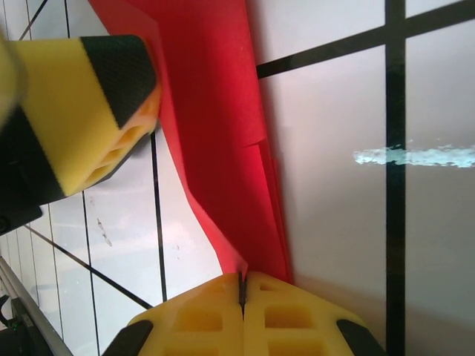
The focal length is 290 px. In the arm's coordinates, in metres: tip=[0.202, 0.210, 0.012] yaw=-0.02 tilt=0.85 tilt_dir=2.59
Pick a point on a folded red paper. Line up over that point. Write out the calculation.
Folded red paper: at (216, 111)
Where the gripper would land: (253, 284)
Offset right in the image ≈ -0.006 m
Offset up in the image ≈ 0.057 m
Image right, in the arm's axes = (cos(yaw), sin(yaw)) = (cos(-0.02), sin(-0.02)) = (1.000, -0.020)
Image up, in the arm's axes = (-sin(yaw), cos(yaw)) = (0.020, 1.000)
Move = offset right × image right + offset up × image up = -0.006 × (1.000, -0.020) + 0.057 × (0.020, 1.000) = (-0.005, 0.057) m
Target = tip + move = (0.202, 0.210) + (-0.005, 0.057) = (0.197, 0.267) m
Distance to move = √((-0.005)² + 0.057²) = 0.057 m
Lined up already (within 0.02 m)? 0.057 ≥ 0.02, so no
